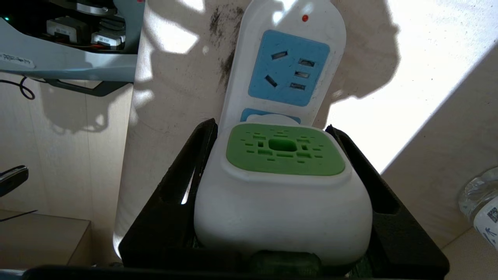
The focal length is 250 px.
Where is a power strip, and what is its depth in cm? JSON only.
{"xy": [291, 43], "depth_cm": 11.8}
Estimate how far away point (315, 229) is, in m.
0.07
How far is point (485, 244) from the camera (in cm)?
25.2
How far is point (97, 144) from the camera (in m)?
1.06
